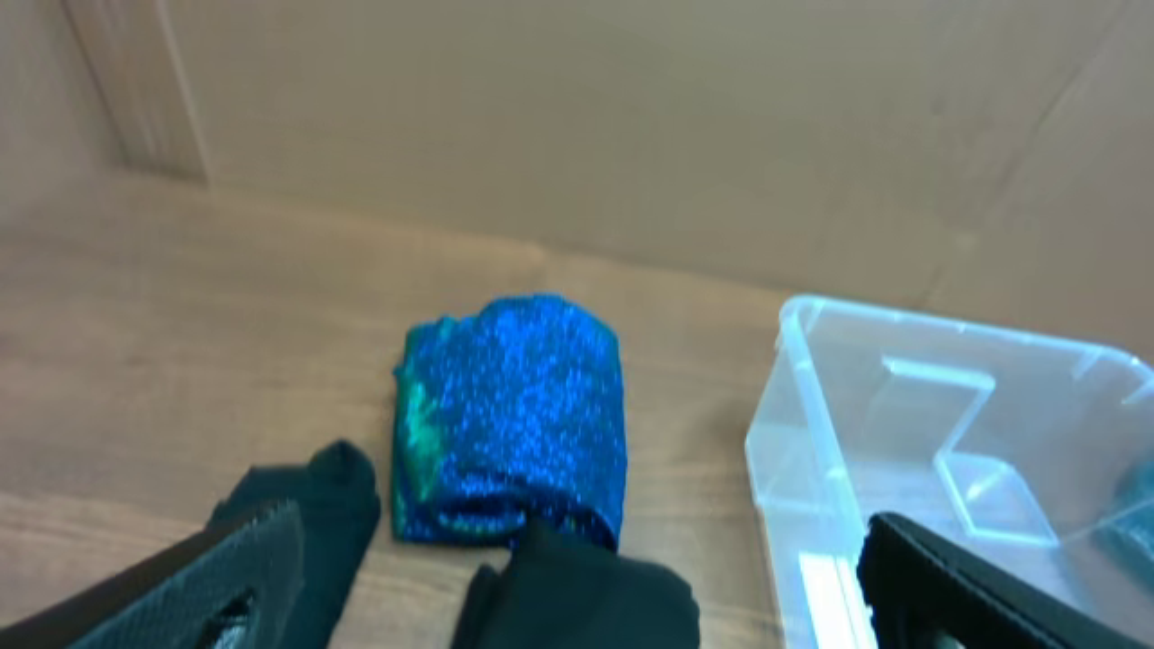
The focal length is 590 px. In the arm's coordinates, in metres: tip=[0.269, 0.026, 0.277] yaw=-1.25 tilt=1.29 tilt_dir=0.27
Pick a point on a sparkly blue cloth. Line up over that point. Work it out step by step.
Sparkly blue cloth: pixel (511, 395)
Going straight down, the gripper lands: below the image
Offset right in the image ≈ -0.010 m
Offset up in the image ≈ 0.212 m
Image right, in the arm's axes = (cos(yaw), sin(yaw)) = (cos(-1.25), sin(-1.25)) = (0.315, -0.949)
Image up, in the arm's axes = (-sin(yaw), cos(yaw)) = (0.949, 0.315)
Move = offset right * image right + offset up * image up = -0.010 * (0.315, -0.949) + 0.212 * (0.949, 0.315) = (0.198, 0.076) m
Goal = tip + move = (0.269, 0.026) + (0.198, 0.076) = (0.467, 0.102) m
Distance to move = sqrt(0.198^2 + 0.076^2) = 0.212 m
Lined up to begin with (within 0.02 m)? 0.212 >= 0.02, so no
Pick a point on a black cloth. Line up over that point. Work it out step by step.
Black cloth: pixel (574, 597)
Going straight down, the gripper lands: below the image
Offset right in the image ≈ 0.038 m
Offset up in the image ≈ 0.089 m
Image right, in the arm's axes = (cos(yaw), sin(yaw)) = (cos(-1.25), sin(-1.25)) = (0.315, -0.949)
Image up, in the arm's axes = (-sin(yaw), cos(yaw)) = (0.949, 0.315)
Move = offset right * image right + offset up * image up = 0.038 * (0.315, -0.949) + 0.089 * (0.949, 0.315) = (0.096, -0.008) m
Goal = tip + move = (0.269, 0.026) + (0.096, -0.008) = (0.365, 0.018) m
Distance to move = sqrt(0.096^2 + (-0.008)^2) = 0.096 m
Lined up to begin with (within 0.02 m)? 0.096 >= 0.02, so no
